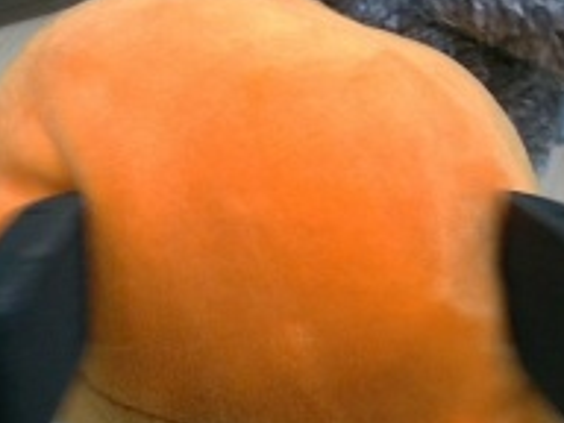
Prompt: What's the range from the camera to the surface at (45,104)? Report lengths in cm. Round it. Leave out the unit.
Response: 9

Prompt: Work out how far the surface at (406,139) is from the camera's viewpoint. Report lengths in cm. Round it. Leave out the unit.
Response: 9

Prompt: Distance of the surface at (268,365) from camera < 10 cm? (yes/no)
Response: Yes.

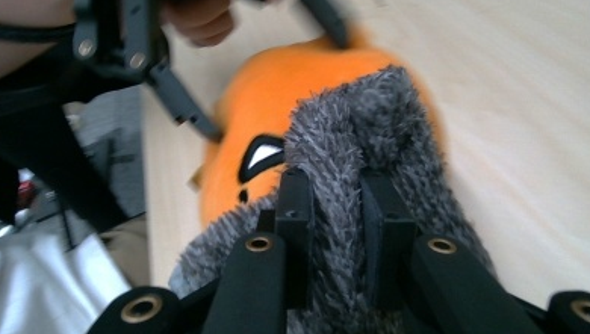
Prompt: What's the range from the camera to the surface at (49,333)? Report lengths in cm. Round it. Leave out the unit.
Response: 25

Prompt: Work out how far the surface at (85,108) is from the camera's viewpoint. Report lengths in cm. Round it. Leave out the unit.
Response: 164

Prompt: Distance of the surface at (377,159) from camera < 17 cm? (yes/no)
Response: Yes.

